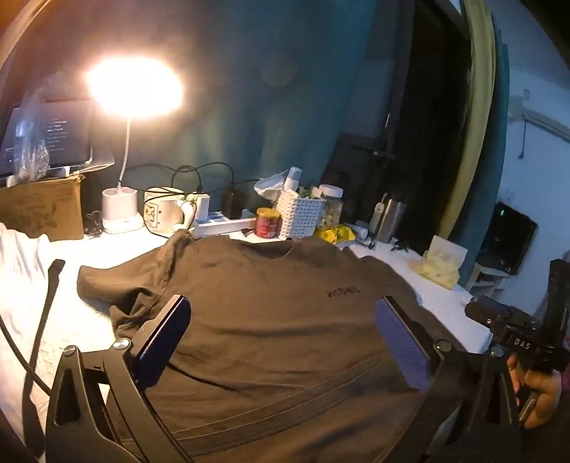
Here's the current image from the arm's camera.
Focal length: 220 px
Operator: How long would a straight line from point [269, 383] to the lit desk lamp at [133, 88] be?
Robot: Somewhere around 19.6 inches.
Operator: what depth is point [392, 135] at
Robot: Roughly 27.2 inches from the viewpoint.
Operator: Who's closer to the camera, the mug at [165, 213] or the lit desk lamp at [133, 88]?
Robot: The lit desk lamp is nearer.
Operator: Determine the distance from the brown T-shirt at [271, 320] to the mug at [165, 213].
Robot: I'd say 12.2 inches.
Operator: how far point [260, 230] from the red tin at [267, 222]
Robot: About 1.1 inches, straight-line.
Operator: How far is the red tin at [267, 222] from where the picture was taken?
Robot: About 20.1 inches from the camera.
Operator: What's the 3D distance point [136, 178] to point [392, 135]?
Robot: I get 33.1 inches.
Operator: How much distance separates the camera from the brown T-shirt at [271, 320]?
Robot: 11.2 inches, roughly.
